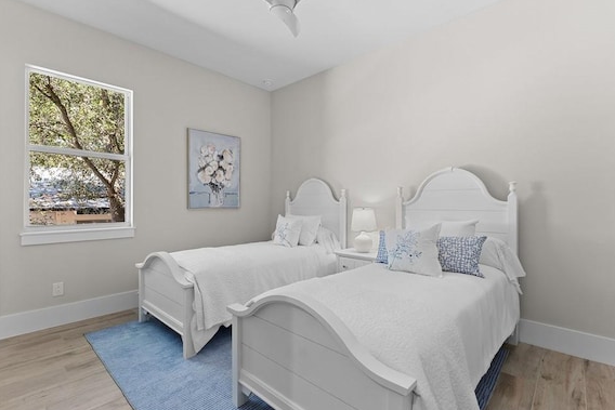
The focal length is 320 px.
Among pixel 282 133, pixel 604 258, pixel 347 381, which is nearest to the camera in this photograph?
pixel 347 381

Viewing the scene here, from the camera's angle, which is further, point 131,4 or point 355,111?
point 355,111

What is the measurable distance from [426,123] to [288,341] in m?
2.52

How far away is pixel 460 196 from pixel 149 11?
3.16 metres

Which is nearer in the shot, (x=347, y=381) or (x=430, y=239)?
(x=347, y=381)

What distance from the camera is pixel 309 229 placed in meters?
3.64

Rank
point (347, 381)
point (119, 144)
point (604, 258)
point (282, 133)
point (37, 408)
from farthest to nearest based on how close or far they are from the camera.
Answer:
point (282, 133)
point (119, 144)
point (604, 258)
point (37, 408)
point (347, 381)

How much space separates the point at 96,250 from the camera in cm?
305

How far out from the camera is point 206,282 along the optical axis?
7.76 ft

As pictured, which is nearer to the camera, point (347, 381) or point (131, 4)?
point (347, 381)

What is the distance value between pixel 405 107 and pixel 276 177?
2079 millimetres

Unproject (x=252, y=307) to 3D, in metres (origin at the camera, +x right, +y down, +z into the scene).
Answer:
(-0.29, 0.54, 1.65)

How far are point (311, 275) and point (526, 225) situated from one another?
190cm

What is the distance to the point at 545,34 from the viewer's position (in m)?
2.53

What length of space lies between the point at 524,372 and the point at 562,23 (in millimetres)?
2557

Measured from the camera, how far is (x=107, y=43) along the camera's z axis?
10.3 ft

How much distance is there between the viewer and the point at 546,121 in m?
2.51

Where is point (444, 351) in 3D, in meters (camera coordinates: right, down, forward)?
(0.56, 0.60, 1.30)

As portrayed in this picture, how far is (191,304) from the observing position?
2298 mm

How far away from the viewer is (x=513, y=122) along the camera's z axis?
8.69 ft

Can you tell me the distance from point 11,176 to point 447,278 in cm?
347

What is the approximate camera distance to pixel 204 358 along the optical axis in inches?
89.3

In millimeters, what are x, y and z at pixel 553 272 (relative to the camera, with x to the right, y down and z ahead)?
(1908, 523, 2481)
